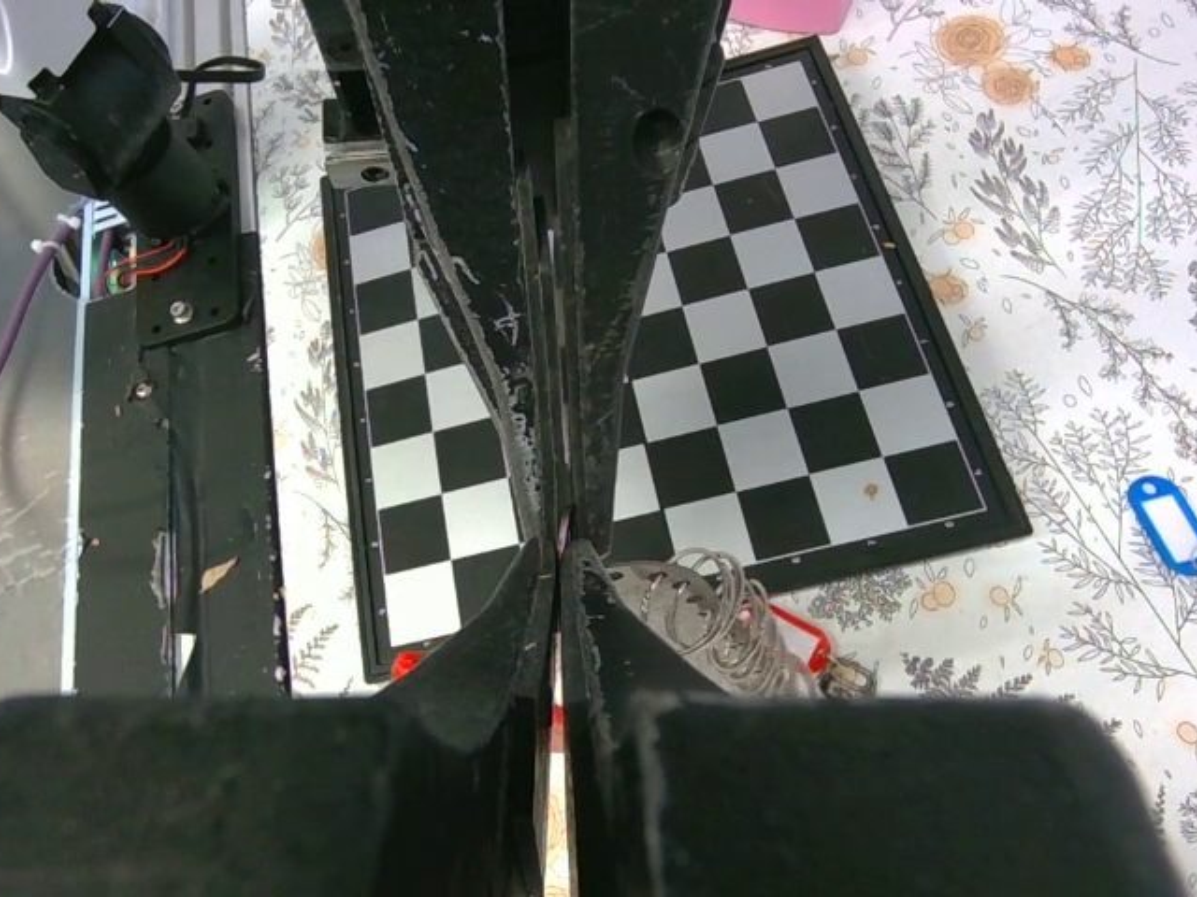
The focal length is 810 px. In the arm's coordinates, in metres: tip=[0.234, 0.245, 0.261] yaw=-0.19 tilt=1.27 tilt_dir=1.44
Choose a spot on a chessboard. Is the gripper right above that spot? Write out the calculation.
Chessboard: pixel (810, 462)
Where the gripper would land: (661, 698)
Offset right in the image ≈ 0.077 m
Offset up in the image ≈ 0.106 m
Image right, in the arm's axes = (cos(yaw), sin(yaw)) = (cos(-0.19), sin(-0.19)) = (0.982, -0.189)
Image up, in the arm's axes = (-sin(yaw), cos(yaw)) = (0.189, 0.982)
Move = offset right × image right + offset up × image up = 0.077 × (0.982, -0.189) + 0.106 × (0.189, 0.982) = (0.096, 0.090) m
New position = tip + move = (0.234, 0.245) + (0.096, 0.090) = (0.330, 0.335) m
Distance to move = √(0.096² + 0.090²) = 0.132 m
Lined up (within 0.02 m)? 0.132 ≥ 0.02, so no
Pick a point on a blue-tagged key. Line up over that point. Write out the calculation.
Blue-tagged key: pixel (1158, 503)
Where the gripper would land: (661, 698)
Offset right in the image ≈ 0.234 m
Offset up in the image ≈ 0.081 m
Image right, in the arm's axes = (cos(yaw), sin(yaw)) = (cos(-0.19), sin(-0.19)) = (0.982, -0.189)
Image up, in the arm's axes = (-sin(yaw), cos(yaw)) = (0.189, 0.982)
Move = offset right × image right + offset up × image up = 0.234 × (0.982, -0.189) + 0.081 × (0.189, 0.982) = (0.245, 0.035) m
New position = tip + move = (0.234, 0.245) + (0.245, 0.035) = (0.479, 0.280) m
Distance to move = √(0.245² + 0.035²) = 0.247 m
Lined up to begin with (within 0.02 m)? 0.247 ≥ 0.02, so no
